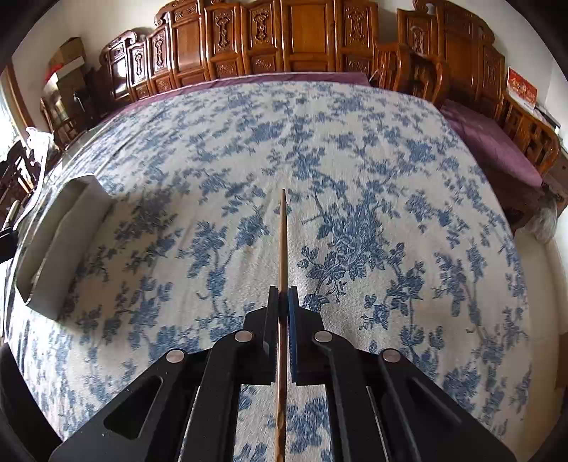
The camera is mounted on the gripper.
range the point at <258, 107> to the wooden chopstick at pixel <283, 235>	0.315 metres
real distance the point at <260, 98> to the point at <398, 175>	0.323 metres
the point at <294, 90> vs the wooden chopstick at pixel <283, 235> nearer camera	the wooden chopstick at pixel <283, 235>
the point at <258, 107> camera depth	0.354 metres
